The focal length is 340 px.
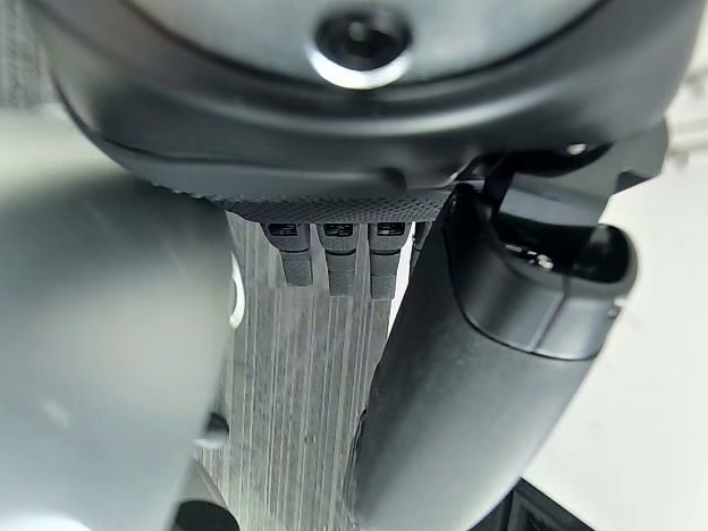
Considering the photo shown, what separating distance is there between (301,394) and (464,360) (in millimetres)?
775

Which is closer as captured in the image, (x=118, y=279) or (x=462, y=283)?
(x=462, y=283)

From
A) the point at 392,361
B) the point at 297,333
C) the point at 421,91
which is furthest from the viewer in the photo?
the point at 297,333

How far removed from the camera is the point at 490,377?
60 millimetres

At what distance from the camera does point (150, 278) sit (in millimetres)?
102

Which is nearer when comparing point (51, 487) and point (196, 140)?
point (196, 140)

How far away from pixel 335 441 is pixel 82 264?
2.801ft

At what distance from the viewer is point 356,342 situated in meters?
0.801

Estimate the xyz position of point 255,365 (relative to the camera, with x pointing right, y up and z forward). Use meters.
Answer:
(-0.204, -0.211, 0.722)

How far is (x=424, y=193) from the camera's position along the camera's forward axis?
8.1 cm

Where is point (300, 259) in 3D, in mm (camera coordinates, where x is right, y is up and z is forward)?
(-24, 3, 156)

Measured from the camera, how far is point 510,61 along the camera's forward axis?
4.5 centimetres

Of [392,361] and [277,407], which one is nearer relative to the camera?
[392,361]

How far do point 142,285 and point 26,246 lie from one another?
26mm

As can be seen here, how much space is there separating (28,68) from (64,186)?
0.619 m

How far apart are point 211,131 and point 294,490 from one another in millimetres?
947

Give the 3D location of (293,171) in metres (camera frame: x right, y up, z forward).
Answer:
(-0.010, 0.016, 0.061)

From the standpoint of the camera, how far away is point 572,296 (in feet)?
0.166

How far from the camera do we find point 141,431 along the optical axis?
9.9 cm

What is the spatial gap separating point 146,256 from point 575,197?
0.351ft

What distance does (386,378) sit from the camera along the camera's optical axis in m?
0.078

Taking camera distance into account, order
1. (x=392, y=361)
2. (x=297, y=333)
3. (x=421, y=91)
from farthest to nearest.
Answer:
(x=297, y=333) > (x=392, y=361) > (x=421, y=91)

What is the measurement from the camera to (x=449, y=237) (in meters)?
0.062
